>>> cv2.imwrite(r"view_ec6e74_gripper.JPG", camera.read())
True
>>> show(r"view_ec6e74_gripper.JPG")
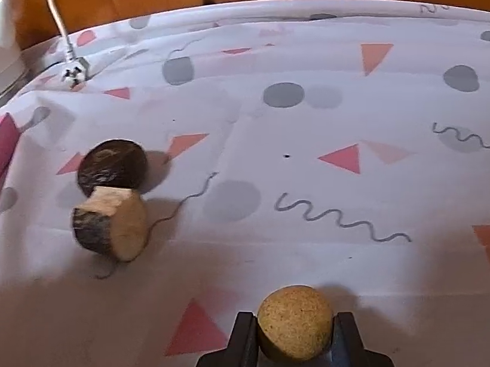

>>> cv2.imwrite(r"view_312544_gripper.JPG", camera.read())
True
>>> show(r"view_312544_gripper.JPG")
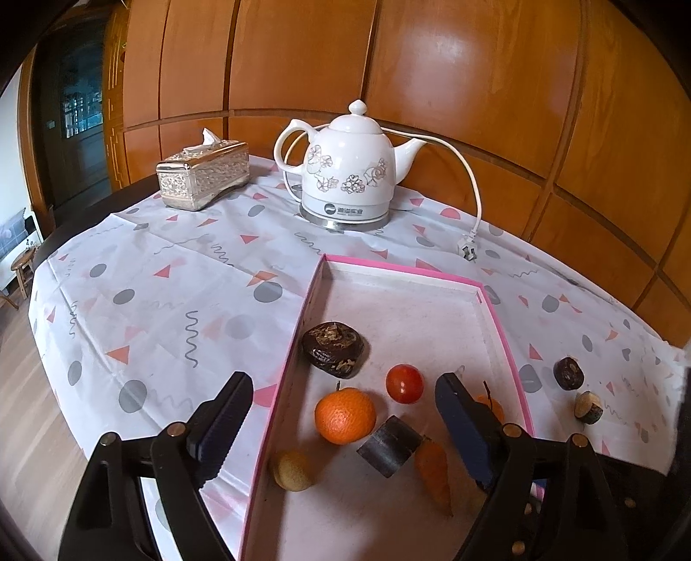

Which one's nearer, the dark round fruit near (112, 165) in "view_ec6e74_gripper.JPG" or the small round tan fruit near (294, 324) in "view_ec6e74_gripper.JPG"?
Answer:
small round tan fruit
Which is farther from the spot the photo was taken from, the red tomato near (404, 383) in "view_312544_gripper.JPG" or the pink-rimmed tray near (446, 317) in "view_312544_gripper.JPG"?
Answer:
pink-rimmed tray
